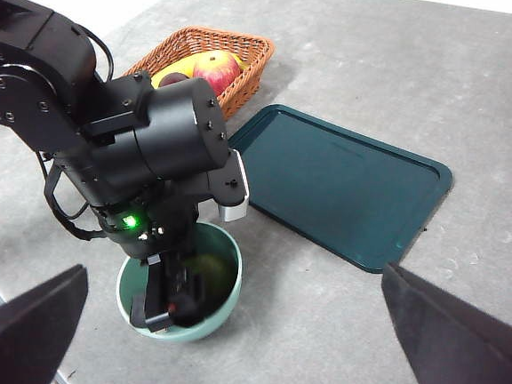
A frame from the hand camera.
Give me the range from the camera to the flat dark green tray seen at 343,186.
It's 46.9 cm away.

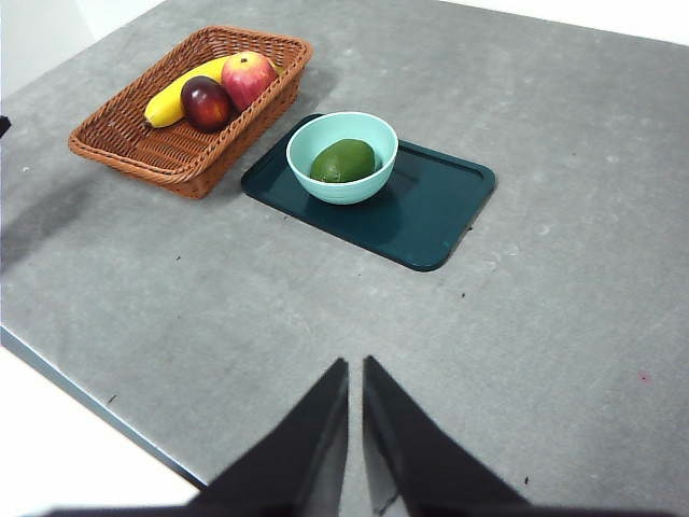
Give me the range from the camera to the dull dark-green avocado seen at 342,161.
It's 51.6 cm away.

